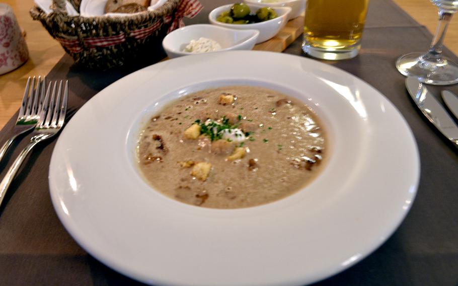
The white ceramic bowl located at [210, 33]: how long (millimeters)? roughly 117 mm
If I'm looking through this camera, how far away is the wooden serving board located at [283, 36] (millimeters)? roughly 585 mm
How far should the jaws open to grab the wine glass stem located at [439, 36] (millimeters)? roughly 10 mm
